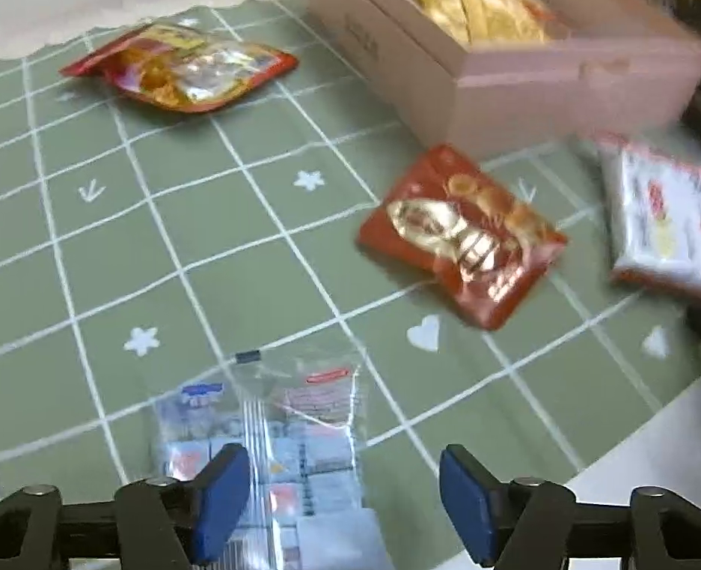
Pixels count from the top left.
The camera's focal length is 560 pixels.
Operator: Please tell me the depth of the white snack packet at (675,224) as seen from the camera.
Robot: 24.3 centimetres
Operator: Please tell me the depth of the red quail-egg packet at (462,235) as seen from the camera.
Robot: 22.9 centimetres
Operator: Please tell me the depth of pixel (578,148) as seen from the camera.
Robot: 30.1 centimetres
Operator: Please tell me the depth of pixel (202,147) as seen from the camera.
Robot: 27.6 centimetres
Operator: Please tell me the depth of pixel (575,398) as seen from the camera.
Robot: 20.1 centimetres
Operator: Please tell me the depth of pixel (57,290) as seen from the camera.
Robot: 21.6 centimetres
